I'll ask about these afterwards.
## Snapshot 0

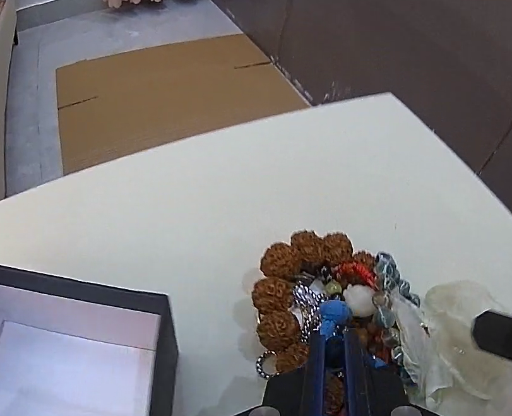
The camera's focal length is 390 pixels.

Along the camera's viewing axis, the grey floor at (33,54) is 118.1 centimeters out.
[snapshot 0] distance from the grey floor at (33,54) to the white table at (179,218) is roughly 136.5 centimeters
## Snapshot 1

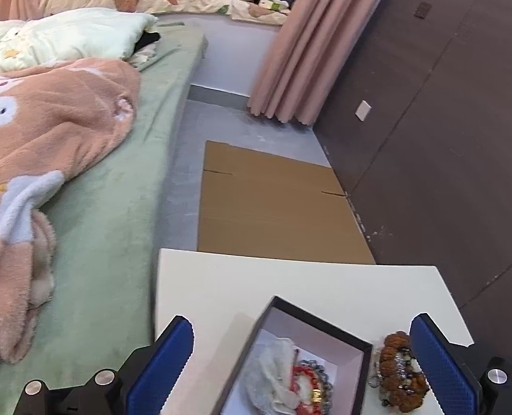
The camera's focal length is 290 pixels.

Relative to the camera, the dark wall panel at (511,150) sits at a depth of 56.9 centimeters.
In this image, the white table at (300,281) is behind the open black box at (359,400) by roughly 14.7 centimeters.
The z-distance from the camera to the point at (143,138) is 46.1 centimeters.
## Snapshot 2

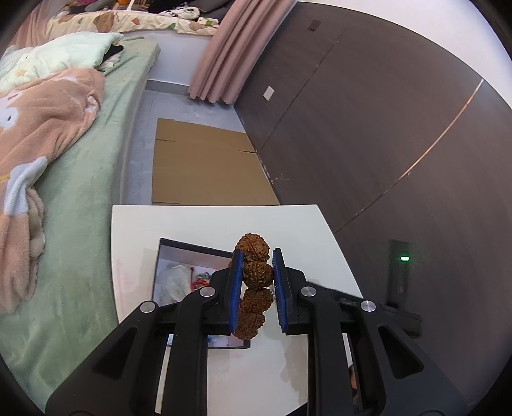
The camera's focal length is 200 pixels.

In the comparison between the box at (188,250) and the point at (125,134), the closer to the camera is the box at (188,250).
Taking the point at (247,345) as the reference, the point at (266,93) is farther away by 108.8 centimeters.
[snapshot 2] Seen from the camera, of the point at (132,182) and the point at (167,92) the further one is the point at (167,92).
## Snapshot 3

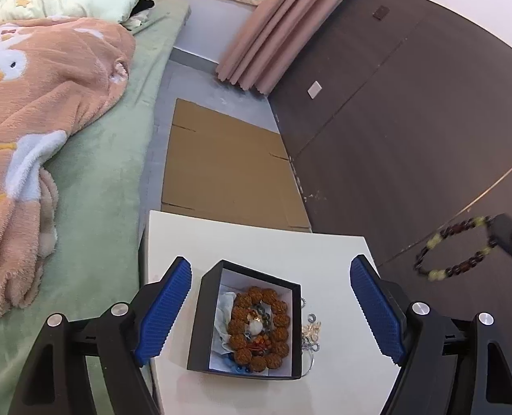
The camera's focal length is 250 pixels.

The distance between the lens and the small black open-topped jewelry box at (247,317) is 25.7 centimeters.
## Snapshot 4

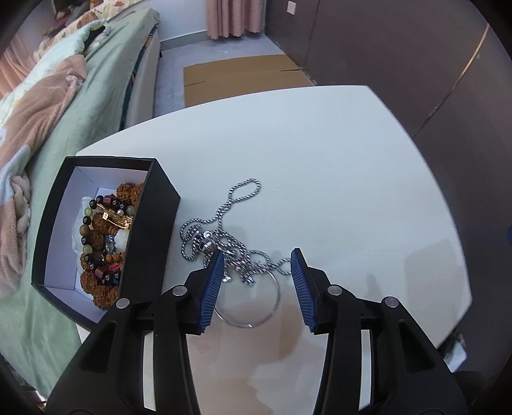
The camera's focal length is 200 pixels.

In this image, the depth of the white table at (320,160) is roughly 18.0 centimeters.
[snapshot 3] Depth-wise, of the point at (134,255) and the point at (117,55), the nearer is the point at (134,255).
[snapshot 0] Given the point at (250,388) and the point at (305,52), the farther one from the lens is the point at (305,52).
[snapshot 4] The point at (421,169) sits 18.2 centimeters from the camera.
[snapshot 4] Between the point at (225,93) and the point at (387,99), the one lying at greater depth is the point at (225,93).
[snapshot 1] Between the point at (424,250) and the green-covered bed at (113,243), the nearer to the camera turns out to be the green-covered bed at (113,243).
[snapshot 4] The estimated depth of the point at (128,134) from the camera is 18.6 centimeters.
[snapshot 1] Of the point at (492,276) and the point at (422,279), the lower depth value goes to the point at (422,279).
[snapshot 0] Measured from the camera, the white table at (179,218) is 22.8 centimeters away.
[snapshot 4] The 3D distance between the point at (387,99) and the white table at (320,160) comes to 61.5 centimeters.
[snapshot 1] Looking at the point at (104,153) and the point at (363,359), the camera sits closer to the point at (363,359).
